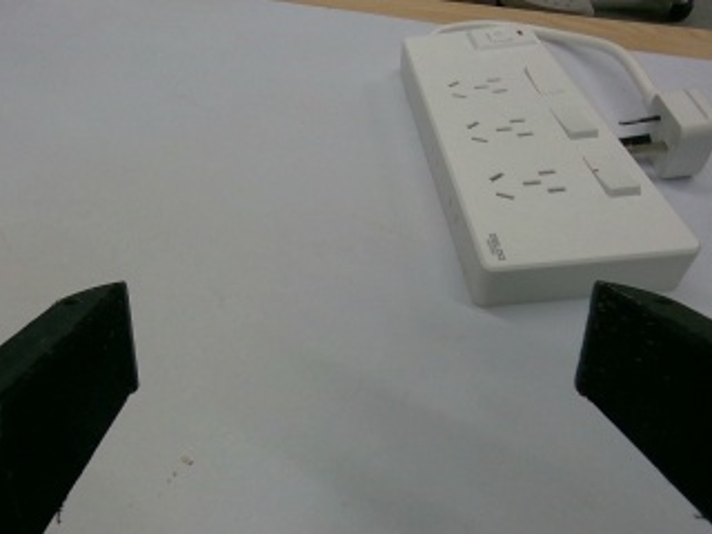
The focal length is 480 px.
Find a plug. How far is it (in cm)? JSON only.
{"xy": [686, 132], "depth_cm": 22.6}
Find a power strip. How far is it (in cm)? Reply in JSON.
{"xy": [561, 216], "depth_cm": 20.5}
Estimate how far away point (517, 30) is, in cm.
31.7
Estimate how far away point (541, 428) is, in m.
0.172
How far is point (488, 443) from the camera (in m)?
0.171
